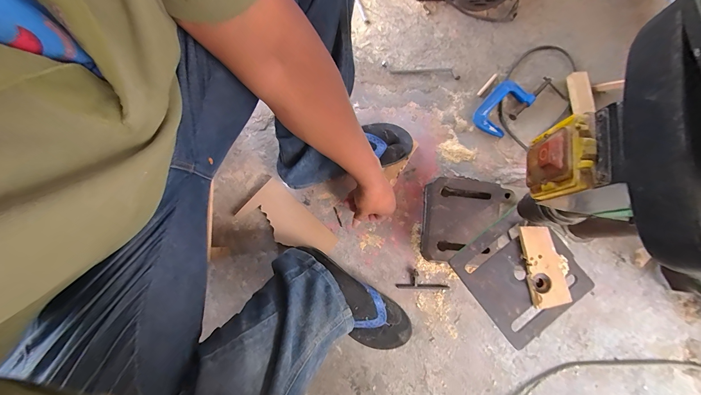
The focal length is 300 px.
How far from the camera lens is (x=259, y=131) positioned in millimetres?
682

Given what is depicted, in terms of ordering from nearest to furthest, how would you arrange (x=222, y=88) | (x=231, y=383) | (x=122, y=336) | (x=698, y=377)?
(x=122, y=336) < (x=231, y=383) < (x=222, y=88) < (x=698, y=377)

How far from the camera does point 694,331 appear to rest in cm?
59.3

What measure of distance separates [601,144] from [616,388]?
0.689 metres

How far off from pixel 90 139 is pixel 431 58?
2.304 ft

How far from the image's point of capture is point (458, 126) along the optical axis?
26.78 inches

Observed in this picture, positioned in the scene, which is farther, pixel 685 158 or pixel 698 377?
pixel 698 377

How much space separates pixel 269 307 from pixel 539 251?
402 millimetres

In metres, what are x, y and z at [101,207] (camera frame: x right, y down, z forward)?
(-0.152, 0.006, 0.181)

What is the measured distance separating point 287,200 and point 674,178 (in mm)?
594

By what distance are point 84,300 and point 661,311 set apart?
0.942 m

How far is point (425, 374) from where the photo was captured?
1.969 feet

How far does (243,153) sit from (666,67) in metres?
0.669

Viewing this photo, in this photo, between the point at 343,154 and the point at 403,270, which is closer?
the point at 343,154

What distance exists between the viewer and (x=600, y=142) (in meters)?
0.177

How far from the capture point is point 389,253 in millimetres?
637

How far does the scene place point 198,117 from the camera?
13.91 inches

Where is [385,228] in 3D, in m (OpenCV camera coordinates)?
(0.075, 0.067, 0.645)

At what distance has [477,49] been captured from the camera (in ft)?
2.315

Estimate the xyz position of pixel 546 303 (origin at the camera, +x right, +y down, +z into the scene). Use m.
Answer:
(0.284, 0.153, 0.432)

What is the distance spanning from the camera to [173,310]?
31.8 cm

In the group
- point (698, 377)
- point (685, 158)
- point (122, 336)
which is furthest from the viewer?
point (698, 377)

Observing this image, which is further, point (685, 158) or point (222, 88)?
point (222, 88)
